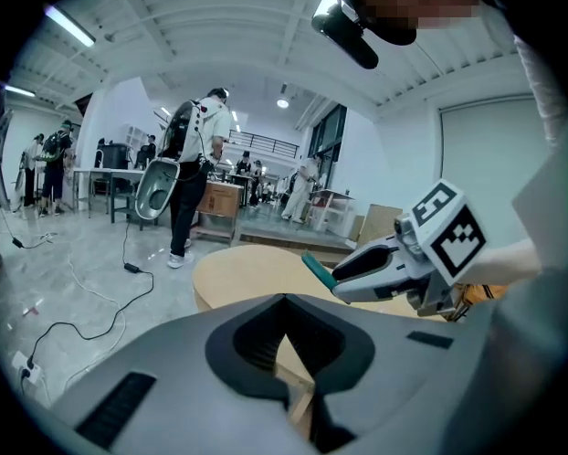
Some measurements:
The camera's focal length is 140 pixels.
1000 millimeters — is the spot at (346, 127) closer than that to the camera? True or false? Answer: False.
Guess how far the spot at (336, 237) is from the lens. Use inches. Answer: About 93.9 inches from the camera.
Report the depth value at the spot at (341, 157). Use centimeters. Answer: It's 313.5 centimeters away.
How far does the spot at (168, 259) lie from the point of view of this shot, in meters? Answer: 1.042 meters.
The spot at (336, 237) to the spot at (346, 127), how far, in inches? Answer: About 114.8 inches.
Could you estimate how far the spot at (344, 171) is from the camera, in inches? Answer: 116.0 inches, roughly.
